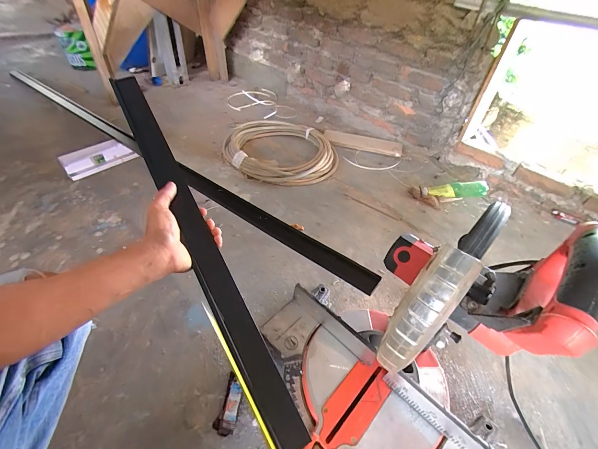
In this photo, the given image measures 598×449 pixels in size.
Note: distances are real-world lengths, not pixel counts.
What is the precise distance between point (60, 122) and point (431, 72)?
1.562 metres

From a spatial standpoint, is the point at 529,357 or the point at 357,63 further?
the point at 357,63

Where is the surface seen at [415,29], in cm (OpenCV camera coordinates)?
(41.7, -69.8, 102.3)

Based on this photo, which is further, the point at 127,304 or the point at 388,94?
the point at 388,94

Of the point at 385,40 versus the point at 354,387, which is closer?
the point at 354,387

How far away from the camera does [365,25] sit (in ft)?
3.598

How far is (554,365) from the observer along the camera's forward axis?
2.089ft

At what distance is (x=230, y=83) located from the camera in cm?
165.8

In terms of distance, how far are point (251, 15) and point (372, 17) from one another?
67.5cm

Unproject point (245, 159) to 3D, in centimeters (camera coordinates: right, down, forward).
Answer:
(-20.1, -24.1, 106.8)

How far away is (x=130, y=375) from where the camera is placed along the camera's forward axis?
570 millimetres

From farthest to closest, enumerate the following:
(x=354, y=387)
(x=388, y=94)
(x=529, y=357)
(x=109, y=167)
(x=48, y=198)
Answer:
(x=388, y=94)
(x=109, y=167)
(x=48, y=198)
(x=529, y=357)
(x=354, y=387)

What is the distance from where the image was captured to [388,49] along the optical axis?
1.105 m

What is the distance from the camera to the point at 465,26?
954mm

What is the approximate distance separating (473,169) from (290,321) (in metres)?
1.001

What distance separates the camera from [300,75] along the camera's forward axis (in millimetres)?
1487

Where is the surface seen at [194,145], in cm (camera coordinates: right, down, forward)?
(-44.9, -34.2, 123.3)

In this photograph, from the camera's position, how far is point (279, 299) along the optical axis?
2.363 feet

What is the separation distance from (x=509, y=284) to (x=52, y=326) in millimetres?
546

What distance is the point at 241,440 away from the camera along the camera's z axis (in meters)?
0.512

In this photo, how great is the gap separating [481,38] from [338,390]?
1108 millimetres

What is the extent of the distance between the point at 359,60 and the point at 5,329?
1348 mm

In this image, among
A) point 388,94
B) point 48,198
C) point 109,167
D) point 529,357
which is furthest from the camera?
point 388,94
